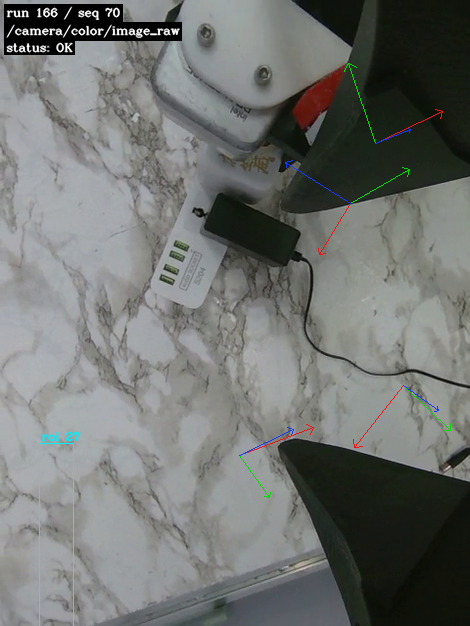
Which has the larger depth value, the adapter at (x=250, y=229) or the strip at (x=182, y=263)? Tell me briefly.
The farther one is the strip.
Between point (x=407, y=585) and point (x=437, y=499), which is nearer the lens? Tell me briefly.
I'd say point (x=407, y=585).
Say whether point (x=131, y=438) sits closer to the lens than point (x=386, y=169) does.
No
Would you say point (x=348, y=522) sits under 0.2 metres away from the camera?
Yes
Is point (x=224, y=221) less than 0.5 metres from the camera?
Yes
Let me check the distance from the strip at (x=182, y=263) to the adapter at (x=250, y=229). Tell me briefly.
Around 0.079 metres, point to point.
